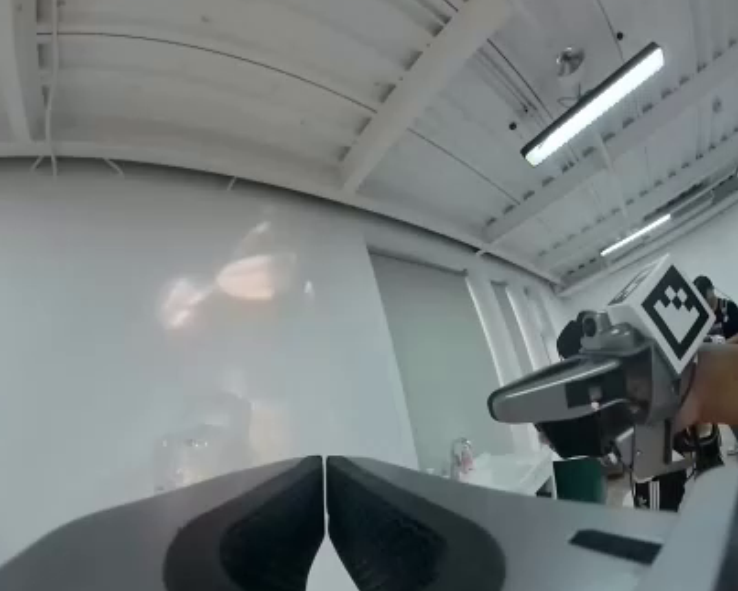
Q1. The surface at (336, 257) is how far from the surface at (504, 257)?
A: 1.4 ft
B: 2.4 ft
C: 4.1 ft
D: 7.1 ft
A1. D

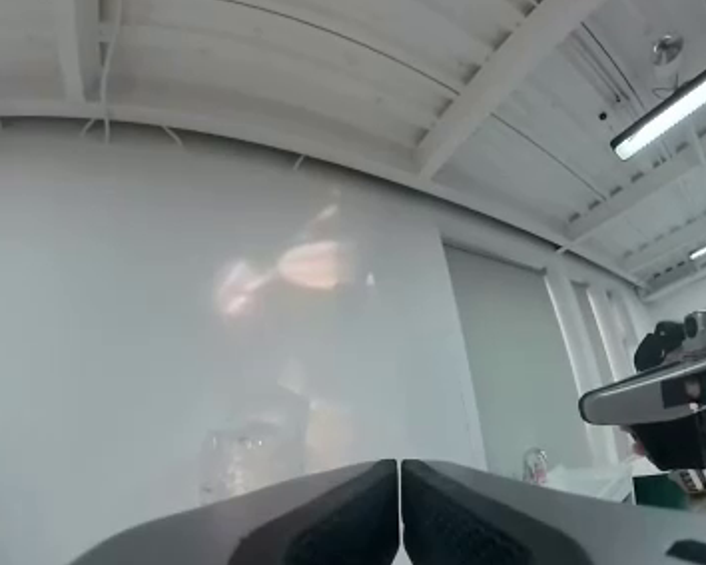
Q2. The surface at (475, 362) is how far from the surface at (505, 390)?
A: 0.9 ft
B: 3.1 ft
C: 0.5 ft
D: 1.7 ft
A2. A

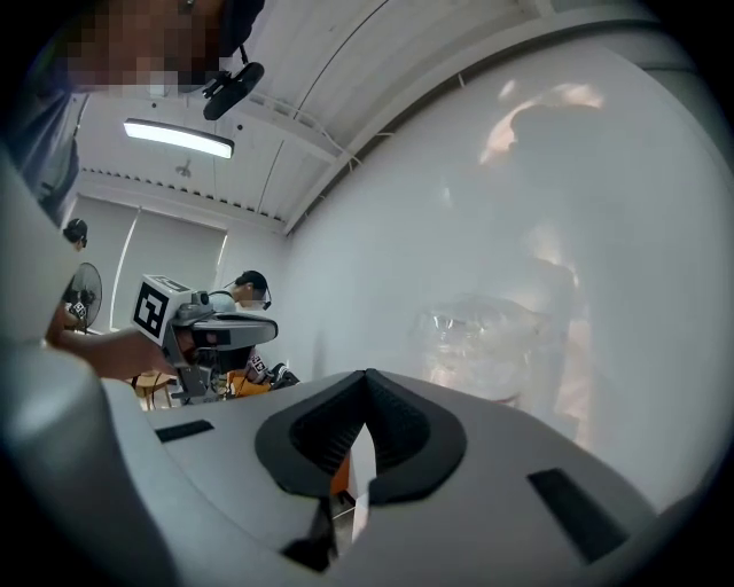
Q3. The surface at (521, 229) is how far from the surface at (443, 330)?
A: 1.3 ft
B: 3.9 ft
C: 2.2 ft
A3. A

